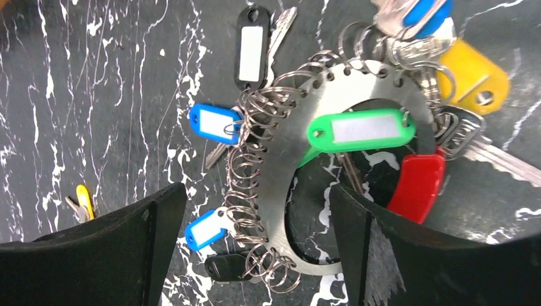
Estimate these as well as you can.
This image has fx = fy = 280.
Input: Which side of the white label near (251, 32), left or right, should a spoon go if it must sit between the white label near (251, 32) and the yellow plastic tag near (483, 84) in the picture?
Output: right
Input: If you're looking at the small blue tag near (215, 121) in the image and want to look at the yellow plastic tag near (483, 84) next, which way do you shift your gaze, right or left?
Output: right
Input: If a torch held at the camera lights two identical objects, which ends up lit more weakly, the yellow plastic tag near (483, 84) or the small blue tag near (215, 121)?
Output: the small blue tag
